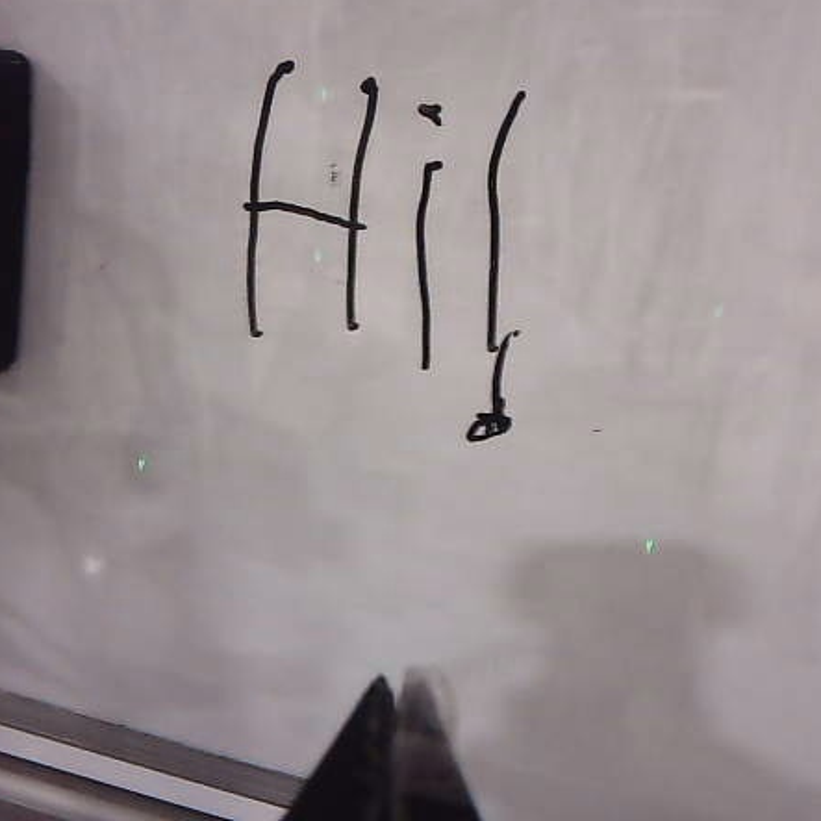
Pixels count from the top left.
From this camera angle, which side of the writing at pixel column 354, row 225 should you search to find the grey ledge at pixel column 49, row 747: left or right?
A) left
B) right
-> A)
A person stands in front of the camera, facing it. Which of their hands, right or left, is farther from the whiteboard at pixel column 790, row 210?
A) right
B) left
-> A)
Were the grey ledge at pixel column 49, row 747 swapped with the writing at pixel column 354, row 225, would the grey ledge at pixel column 49, row 747 move toward the right side of the frame?
A) yes
B) no
-> A)
